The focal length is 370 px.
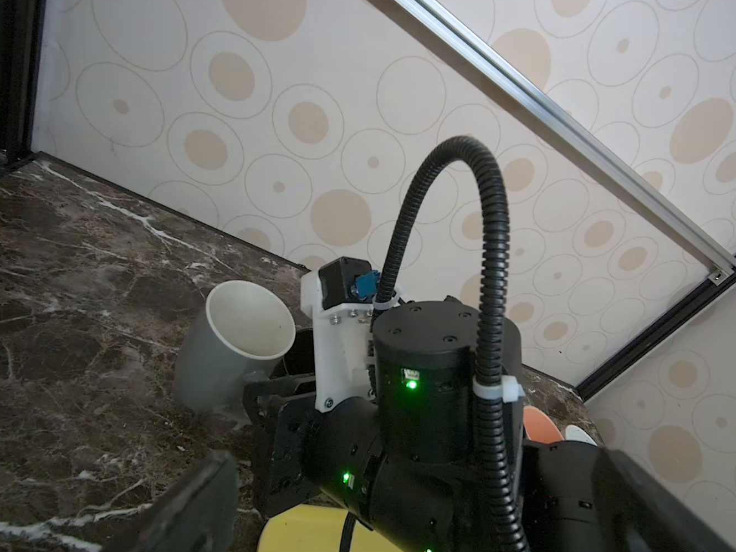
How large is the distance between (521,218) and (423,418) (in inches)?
23.23

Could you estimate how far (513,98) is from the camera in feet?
1.775

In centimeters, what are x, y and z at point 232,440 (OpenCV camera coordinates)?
(-13.8, 16.1, 41.7)

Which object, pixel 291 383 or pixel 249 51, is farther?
pixel 249 51

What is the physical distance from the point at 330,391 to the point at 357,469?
5.0 centimetres

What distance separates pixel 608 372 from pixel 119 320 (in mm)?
996

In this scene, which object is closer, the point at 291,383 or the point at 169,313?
the point at 291,383

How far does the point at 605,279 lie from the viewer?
0.742 m

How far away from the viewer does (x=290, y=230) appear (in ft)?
2.212

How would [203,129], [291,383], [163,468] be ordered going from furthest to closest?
[203,129]
[163,468]
[291,383]

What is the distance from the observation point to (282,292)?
0.606 m

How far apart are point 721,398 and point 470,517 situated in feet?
2.762

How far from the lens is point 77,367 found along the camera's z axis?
397 mm

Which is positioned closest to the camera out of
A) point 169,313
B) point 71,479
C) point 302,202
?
point 71,479

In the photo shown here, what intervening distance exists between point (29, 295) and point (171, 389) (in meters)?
0.164

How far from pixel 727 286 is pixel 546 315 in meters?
0.388

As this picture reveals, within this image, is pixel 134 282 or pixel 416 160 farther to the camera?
pixel 416 160

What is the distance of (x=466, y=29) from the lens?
0.468 m

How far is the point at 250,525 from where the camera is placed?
370 millimetres

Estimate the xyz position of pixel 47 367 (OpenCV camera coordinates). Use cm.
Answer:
(-29.0, 7.8, 38.5)

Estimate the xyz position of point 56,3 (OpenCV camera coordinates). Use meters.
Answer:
(-0.370, -0.309, 0.491)

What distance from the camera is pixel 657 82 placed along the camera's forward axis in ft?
1.700

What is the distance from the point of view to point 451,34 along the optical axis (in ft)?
1.549
